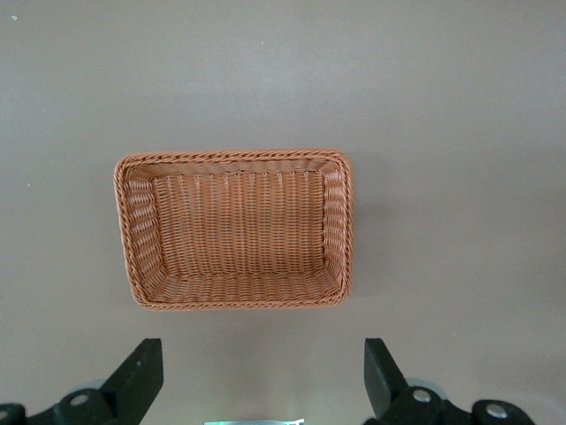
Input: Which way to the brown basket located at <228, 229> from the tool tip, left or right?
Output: left
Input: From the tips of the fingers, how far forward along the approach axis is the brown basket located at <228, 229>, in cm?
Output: 40.3
